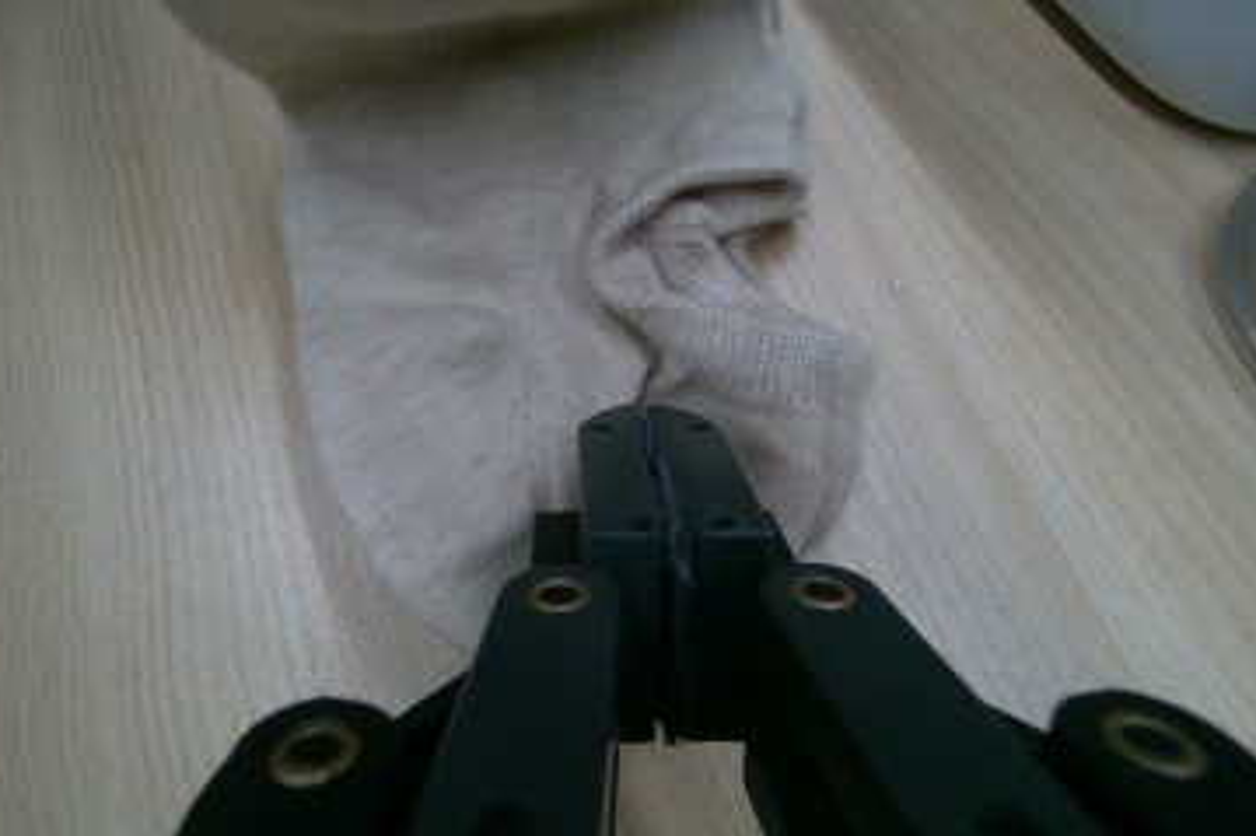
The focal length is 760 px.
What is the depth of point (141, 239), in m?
0.134
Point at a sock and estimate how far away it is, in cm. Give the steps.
Position in the image: (467, 316)
Edge pixels: (299, 331), (809, 180)
Apparent span = sqrt((809 - 299)^2 + (331 - 180)^2) = 532 px
Actual span: about 8.5 cm
Distance from the camera = focal length * actual span / apparent span = 760 * 8.5 / 532 = 12.1 cm
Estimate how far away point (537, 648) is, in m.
0.056
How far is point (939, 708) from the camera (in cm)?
5.0
